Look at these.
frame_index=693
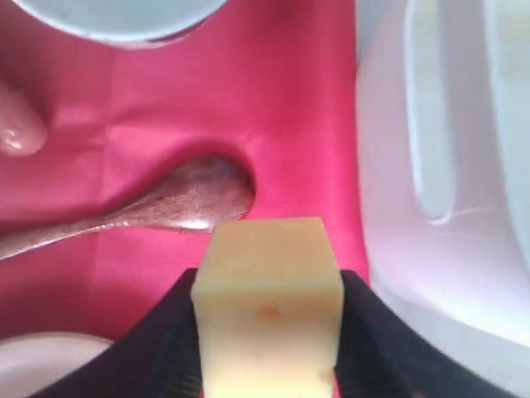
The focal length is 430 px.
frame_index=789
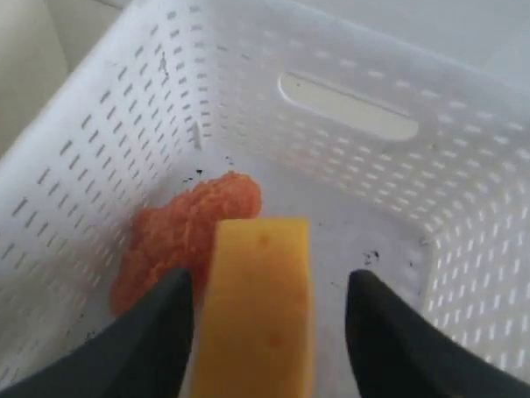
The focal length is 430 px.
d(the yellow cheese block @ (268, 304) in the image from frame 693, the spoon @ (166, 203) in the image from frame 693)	13.5 cm.
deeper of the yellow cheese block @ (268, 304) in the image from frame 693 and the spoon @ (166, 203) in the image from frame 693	The spoon.
